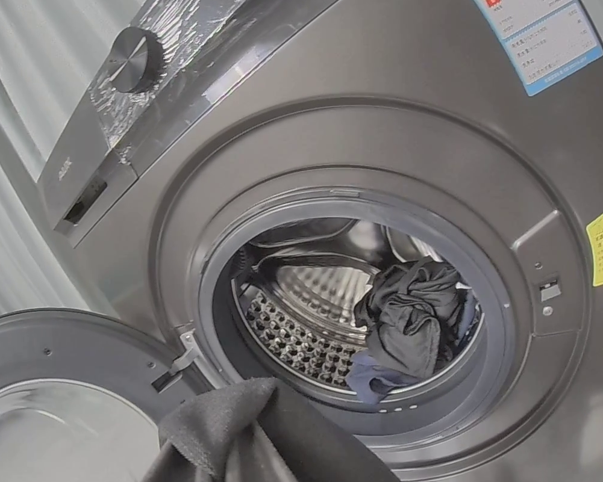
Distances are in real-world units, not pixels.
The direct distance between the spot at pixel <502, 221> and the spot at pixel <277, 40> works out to twenty centimetres.
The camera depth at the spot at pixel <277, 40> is twenty centimetres.
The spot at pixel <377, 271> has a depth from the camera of fifty-six centimetres.
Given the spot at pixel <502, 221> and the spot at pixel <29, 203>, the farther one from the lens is the spot at pixel <29, 203>.
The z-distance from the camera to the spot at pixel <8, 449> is twenty-three centimetres.
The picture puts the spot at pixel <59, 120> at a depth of ninety-three centimetres.
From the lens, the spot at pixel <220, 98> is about twenty-three centimetres away.
